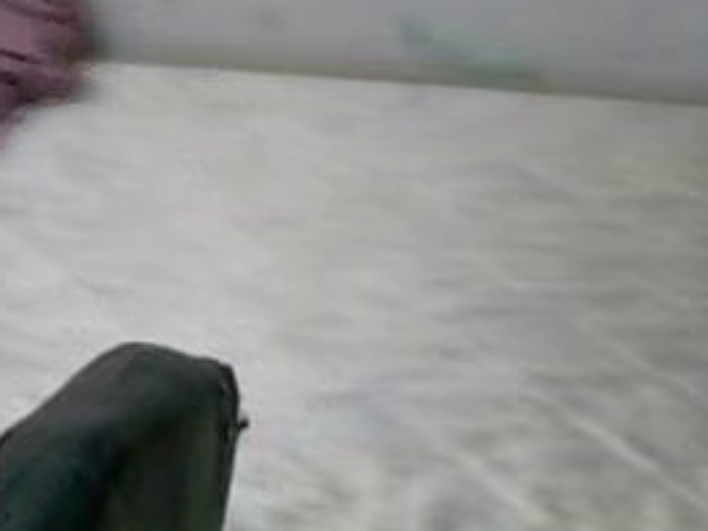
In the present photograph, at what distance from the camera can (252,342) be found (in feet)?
2.761

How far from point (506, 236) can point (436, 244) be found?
64 mm

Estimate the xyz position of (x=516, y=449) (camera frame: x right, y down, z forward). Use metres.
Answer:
(0.109, 0.123, 0.712)

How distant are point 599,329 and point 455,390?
14.2 centimetres

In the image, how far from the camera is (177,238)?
3.269 ft

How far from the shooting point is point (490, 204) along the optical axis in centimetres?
104.1

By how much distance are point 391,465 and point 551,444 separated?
0.109 meters

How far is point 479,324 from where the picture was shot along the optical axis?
852mm

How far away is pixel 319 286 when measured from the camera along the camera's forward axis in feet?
2.989

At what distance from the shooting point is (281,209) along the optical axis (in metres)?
1.040

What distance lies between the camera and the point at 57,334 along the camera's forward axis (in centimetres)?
86.2

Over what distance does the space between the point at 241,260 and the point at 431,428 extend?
28.8 centimetres

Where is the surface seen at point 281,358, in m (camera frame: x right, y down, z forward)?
(-0.051, 0.070, 0.818)

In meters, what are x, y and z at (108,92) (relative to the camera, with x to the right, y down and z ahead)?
(-0.280, -0.201, 1.330)

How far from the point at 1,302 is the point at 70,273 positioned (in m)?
0.061

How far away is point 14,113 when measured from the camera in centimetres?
124.8

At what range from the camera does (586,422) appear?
0.735 meters
